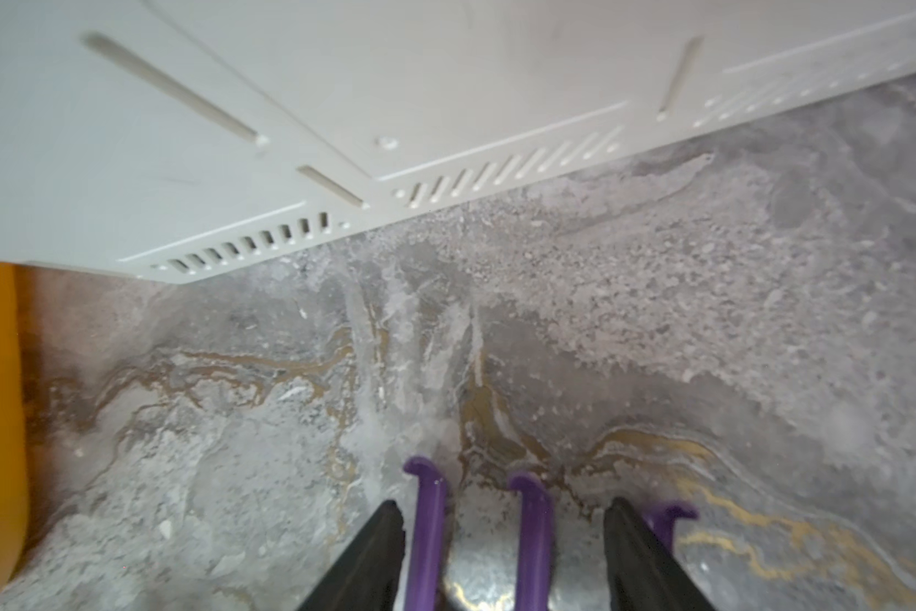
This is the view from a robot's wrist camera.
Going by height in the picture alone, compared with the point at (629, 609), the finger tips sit higher.
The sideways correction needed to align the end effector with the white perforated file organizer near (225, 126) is 4.8 cm left.
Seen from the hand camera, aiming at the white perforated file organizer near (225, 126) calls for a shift up.
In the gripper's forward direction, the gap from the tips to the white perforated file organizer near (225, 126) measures 0.5 cm.
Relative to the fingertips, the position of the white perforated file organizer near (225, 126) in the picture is higher.
